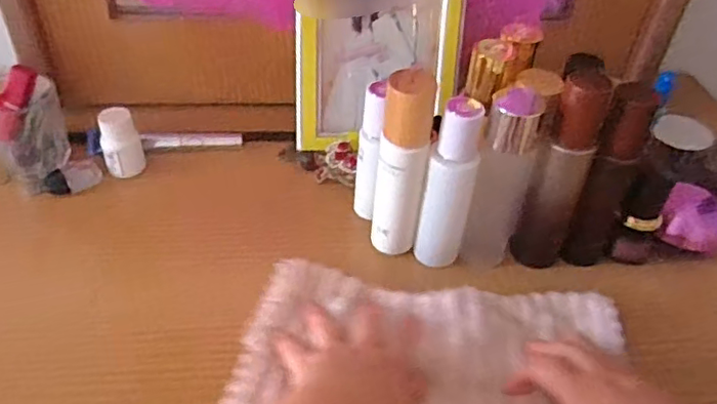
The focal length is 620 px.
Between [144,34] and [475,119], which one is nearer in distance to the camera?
[475,119]

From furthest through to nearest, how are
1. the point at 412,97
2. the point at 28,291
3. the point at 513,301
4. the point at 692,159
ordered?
the point at 692,159 → the point at 28,291 → the point at 513,301 → the point at 412,97

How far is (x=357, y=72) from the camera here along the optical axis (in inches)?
29.58

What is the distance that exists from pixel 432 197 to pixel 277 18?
9.90 inches

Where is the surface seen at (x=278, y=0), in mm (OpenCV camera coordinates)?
(-80, -201, 622)

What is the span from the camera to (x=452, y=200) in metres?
0.539

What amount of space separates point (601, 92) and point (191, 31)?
427mm

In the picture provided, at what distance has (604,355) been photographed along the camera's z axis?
1.622ft

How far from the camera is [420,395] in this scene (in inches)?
18.00

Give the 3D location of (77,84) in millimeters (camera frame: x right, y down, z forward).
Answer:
(-301, -125, 664)

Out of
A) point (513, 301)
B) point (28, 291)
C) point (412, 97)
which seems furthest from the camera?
point (28, 291)

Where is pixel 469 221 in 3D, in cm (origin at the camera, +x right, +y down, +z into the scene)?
(10.1, 1.8, 56.3)

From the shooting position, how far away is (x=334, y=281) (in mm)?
525

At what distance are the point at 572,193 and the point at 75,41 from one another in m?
0.510

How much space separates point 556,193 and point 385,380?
0.729 ft

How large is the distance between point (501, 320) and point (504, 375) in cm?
4.6

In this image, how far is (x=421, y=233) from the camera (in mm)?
564

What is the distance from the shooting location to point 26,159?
0.611m

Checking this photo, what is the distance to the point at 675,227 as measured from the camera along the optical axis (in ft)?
1.910

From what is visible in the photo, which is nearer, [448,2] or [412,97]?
[412,97]

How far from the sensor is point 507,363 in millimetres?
480

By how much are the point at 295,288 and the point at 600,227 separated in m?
0.283

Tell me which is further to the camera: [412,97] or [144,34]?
[144,34]
